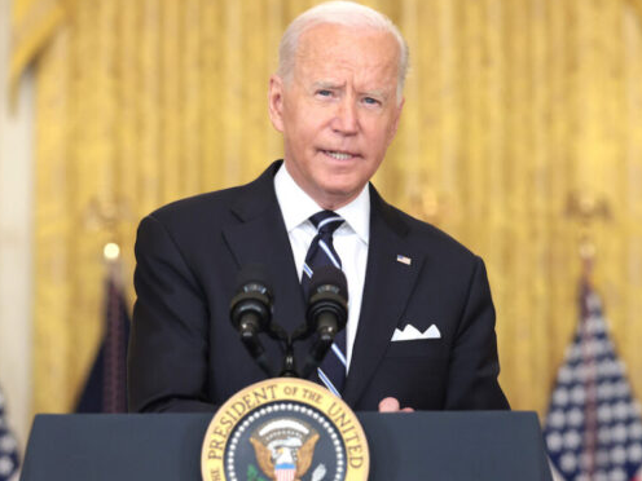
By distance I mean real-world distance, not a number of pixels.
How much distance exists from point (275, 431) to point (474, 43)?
43.2ft

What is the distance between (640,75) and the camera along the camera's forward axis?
1686cm

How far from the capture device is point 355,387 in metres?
5.33

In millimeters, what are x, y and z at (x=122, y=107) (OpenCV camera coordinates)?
(-1221, -815, 16798)

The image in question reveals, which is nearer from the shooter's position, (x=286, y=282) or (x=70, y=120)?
(x=286, y=282)

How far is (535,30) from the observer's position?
17.1 m

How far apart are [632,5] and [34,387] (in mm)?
4346

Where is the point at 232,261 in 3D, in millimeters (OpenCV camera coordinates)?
(-181, 44, 5590)

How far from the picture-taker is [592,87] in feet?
55.4

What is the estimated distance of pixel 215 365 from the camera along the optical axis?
5.37 m

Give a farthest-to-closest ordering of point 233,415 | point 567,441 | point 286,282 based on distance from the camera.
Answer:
point 567,441, point 286,282, point 233,415

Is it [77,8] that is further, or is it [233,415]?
[77,8]

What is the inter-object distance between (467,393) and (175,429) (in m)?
1.66

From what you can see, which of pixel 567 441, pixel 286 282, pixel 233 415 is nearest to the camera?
pixel 233 415

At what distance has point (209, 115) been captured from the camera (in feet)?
55.8

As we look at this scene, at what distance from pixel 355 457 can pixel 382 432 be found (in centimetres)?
15

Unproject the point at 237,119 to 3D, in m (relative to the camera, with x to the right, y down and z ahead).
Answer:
(-0.51, -0.75, 16.86)

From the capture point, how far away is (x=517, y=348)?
54.6ft

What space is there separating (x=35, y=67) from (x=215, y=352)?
11571mm

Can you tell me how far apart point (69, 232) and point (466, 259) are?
10.7 metres

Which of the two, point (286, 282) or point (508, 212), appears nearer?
point (286, 282)

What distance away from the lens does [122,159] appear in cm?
1674

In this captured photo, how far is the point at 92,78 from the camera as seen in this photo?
16.7 m
